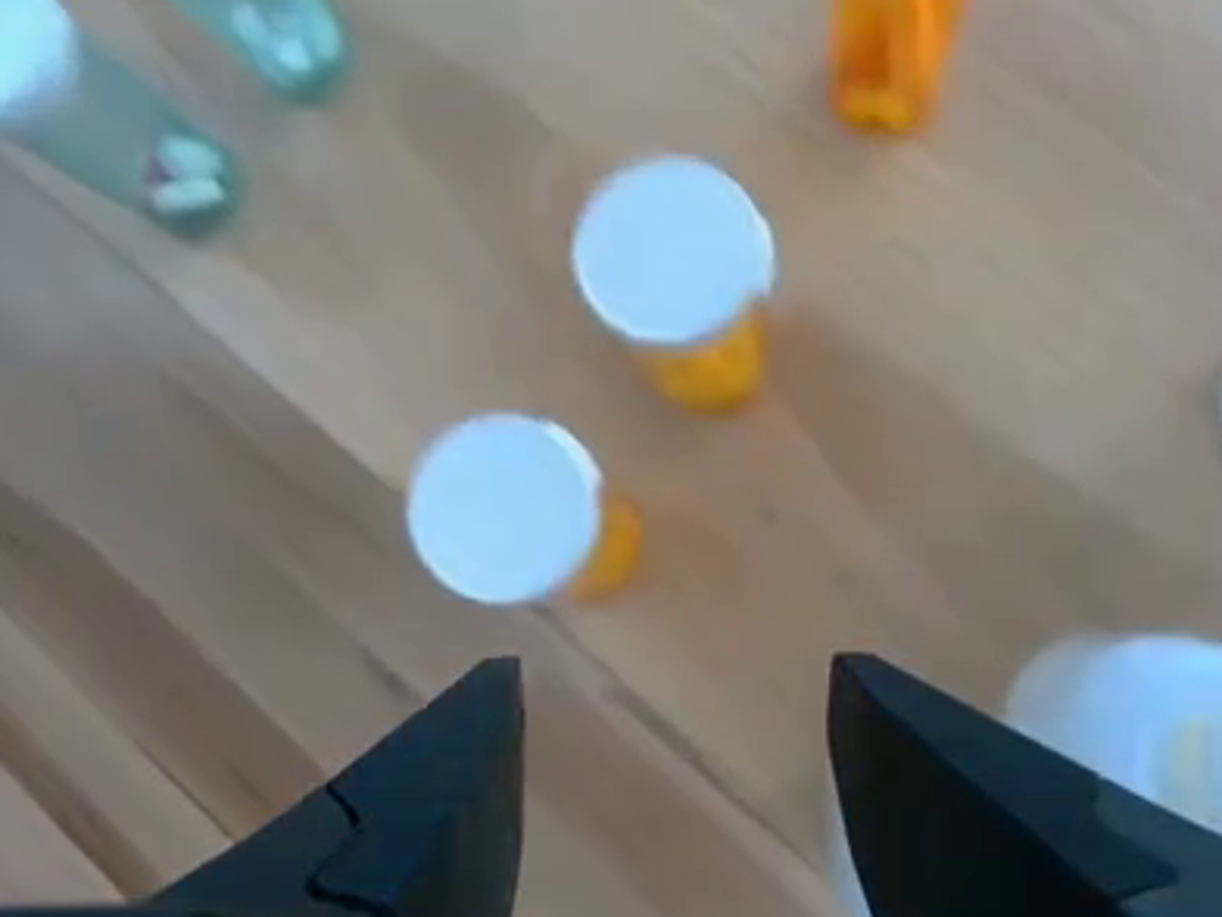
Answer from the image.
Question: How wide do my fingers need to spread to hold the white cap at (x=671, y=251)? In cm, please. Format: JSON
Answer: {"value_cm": 3}

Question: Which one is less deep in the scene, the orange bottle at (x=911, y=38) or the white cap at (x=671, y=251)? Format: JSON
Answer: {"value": "white cap"}

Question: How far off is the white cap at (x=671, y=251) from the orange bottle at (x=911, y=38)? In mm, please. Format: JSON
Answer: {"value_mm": 66}

